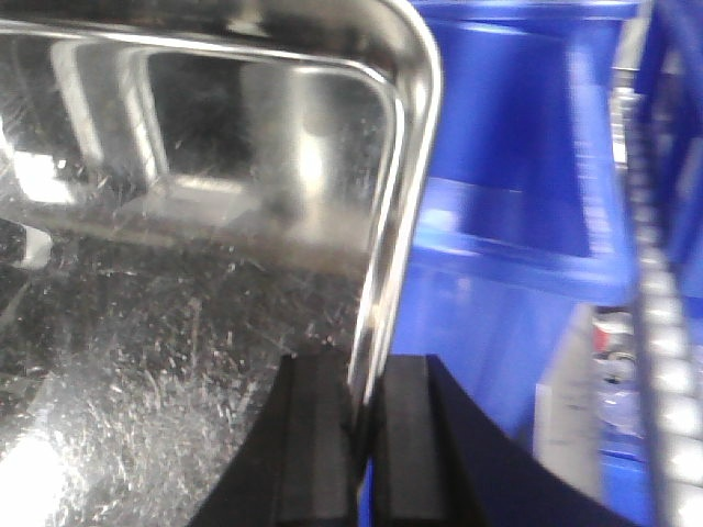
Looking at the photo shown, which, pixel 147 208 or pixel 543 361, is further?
pixel 543 361

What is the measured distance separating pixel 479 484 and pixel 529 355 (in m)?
0.26

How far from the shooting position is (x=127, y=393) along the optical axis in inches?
6.22

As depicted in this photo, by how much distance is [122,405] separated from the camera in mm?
157

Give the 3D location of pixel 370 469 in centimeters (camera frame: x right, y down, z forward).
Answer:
(0.4, 3.9, 9.5)

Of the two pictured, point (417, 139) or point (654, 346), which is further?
point (654, 346)

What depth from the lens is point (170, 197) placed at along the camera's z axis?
0.18m

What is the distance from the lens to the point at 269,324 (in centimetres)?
16.2

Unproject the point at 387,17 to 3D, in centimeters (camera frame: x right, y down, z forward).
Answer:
(1.1, -6.7, 16.0)

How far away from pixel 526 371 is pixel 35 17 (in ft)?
0.98

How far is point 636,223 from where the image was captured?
0.55 metres

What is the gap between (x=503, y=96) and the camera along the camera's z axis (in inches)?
21.86

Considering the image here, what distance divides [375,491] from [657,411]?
36.5cm

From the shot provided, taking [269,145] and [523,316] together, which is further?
[523,316]

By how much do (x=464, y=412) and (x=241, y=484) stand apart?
0.126 feet

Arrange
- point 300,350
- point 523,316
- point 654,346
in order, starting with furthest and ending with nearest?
1. point 654,346
2. point 523,316
3. point 300,350

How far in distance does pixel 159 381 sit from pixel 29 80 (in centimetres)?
12.6

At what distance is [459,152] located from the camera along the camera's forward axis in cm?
60.6

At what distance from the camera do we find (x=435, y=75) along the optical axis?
0.17 m

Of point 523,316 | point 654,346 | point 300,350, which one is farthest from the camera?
point 654,346

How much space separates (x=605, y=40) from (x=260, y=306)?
474 millimetres

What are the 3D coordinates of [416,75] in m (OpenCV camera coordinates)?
(0.021, -0.054, 0.171)

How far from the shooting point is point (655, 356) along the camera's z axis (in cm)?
40.9
